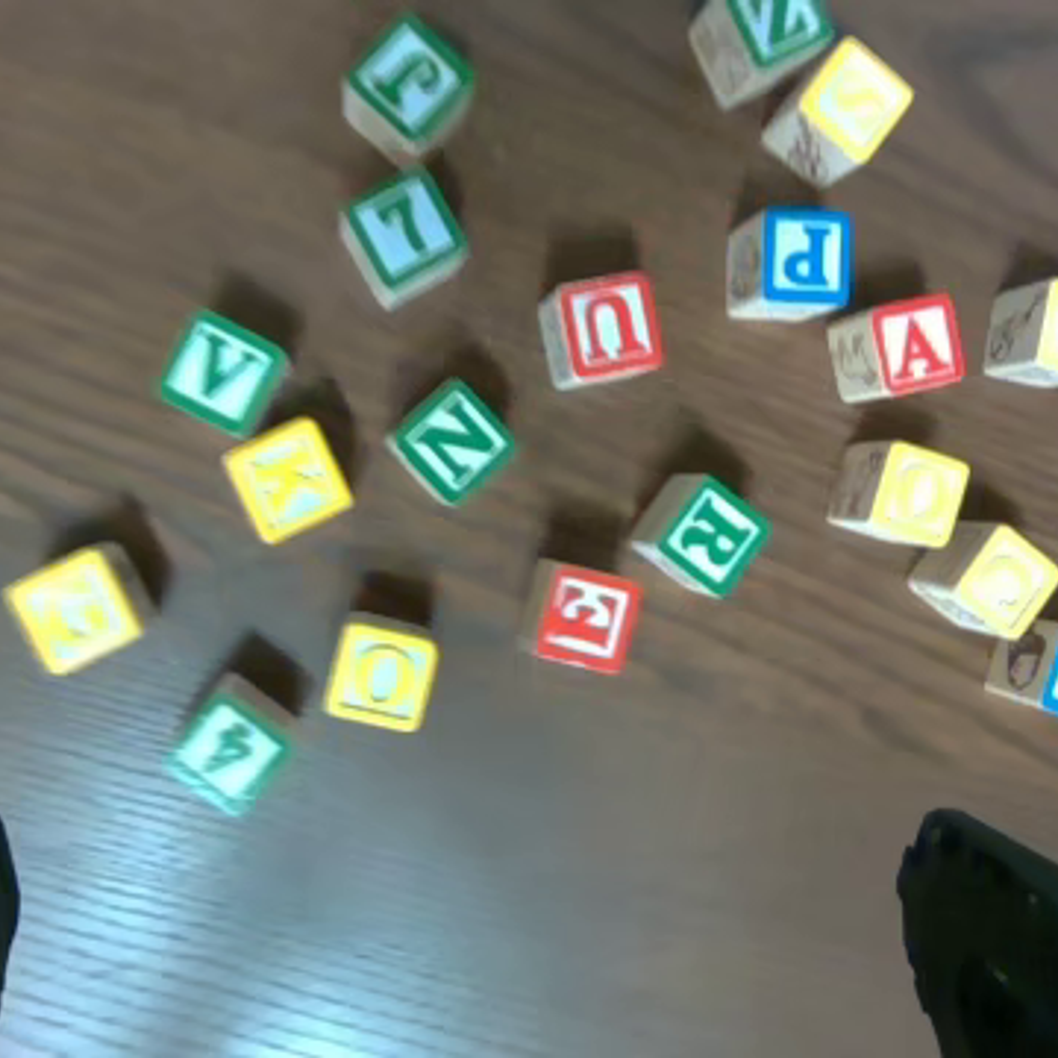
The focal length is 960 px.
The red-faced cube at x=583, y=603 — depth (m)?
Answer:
0.306 m.
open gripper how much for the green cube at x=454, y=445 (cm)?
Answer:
It's about 3.1 cm across.
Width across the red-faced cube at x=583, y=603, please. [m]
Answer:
0.034 m, roughly.
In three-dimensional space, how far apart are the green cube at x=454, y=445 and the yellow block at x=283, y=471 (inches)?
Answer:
About 2.1 in, straight-line.
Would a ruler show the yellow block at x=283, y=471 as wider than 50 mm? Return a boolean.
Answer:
False
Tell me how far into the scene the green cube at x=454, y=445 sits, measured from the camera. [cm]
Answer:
Roughly 29.8 cm from the viewpoint.
